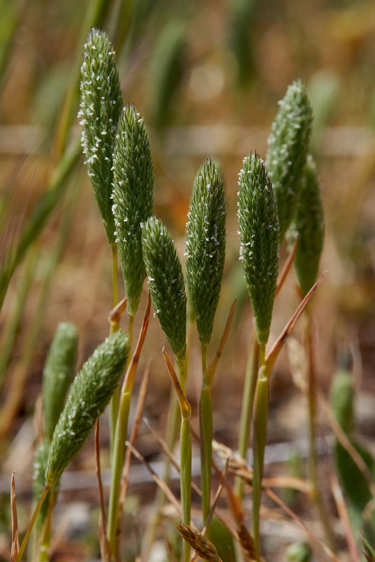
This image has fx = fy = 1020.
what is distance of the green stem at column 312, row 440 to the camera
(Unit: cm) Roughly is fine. 23
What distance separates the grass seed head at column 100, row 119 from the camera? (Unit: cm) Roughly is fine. 18
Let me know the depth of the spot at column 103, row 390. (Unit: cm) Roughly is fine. 16
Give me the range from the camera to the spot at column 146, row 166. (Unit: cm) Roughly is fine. 17
